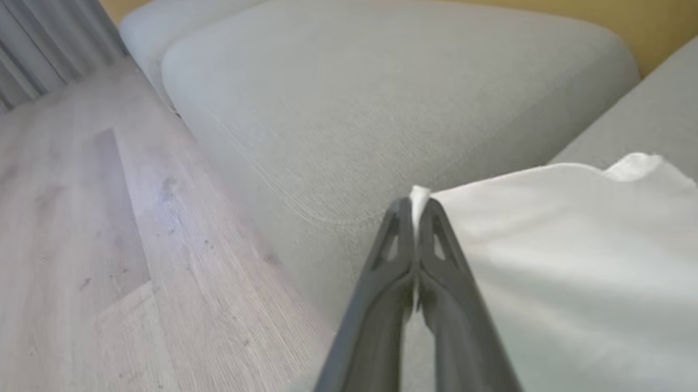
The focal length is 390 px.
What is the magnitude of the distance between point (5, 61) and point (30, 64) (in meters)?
0.126

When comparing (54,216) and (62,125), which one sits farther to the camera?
(62,125)

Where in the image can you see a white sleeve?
(604,274)

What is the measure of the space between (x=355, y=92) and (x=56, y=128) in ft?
6.957

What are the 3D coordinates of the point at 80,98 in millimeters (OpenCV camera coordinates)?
(-1510, -558, 2402)

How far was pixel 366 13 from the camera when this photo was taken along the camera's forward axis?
79.5 centimetres

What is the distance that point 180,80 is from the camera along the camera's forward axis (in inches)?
37.30

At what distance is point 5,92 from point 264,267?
280.4cm

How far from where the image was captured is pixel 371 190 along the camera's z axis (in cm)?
40.1

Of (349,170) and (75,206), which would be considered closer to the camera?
(349,170)

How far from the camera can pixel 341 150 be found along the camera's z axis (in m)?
0.453

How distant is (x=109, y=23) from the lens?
278.5 centimetres

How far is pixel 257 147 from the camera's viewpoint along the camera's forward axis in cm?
55.4

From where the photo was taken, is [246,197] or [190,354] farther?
[190,354]

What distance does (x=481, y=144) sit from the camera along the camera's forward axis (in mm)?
412

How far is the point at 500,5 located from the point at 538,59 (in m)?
0.306

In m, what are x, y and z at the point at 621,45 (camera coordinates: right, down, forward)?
(0.393, -0.219, 0.498)

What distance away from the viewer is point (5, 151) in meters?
2.069
